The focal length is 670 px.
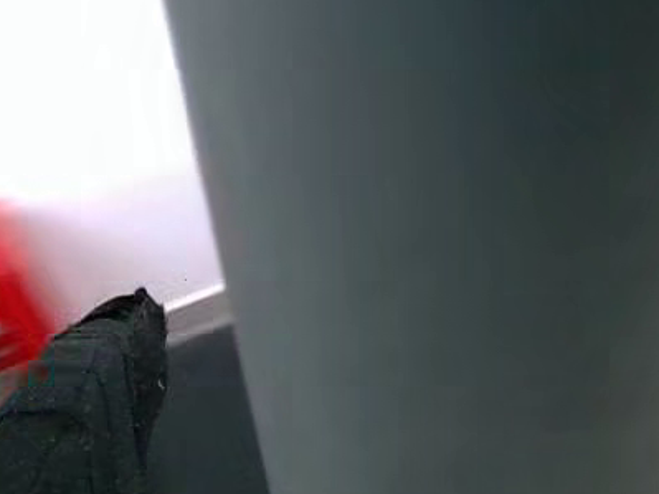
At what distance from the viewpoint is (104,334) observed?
85 millimetres

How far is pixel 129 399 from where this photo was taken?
8.3 cm

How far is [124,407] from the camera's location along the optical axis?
81 millimetres

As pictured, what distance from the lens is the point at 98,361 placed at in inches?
3.10

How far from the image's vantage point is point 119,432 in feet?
0.26

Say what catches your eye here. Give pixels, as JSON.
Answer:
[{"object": "leg", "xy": [507, 256]}]

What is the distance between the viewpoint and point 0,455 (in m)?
0.07
